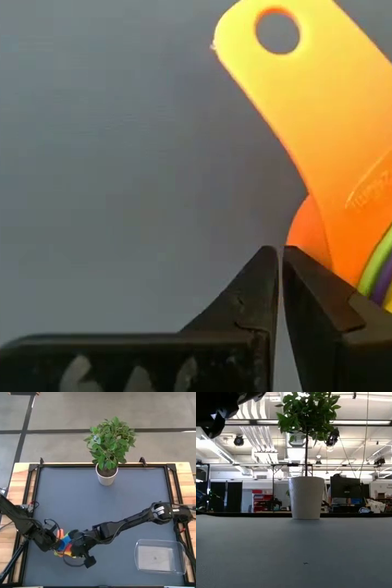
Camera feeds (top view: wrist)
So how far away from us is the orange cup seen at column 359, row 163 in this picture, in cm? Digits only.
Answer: 8.2
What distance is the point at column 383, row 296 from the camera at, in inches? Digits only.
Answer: 3.0
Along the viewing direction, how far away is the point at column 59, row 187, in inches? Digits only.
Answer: 4.7
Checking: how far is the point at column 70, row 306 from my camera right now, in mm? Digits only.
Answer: 129
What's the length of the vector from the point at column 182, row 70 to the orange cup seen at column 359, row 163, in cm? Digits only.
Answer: 6.5
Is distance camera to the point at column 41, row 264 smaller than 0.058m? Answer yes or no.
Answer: No.
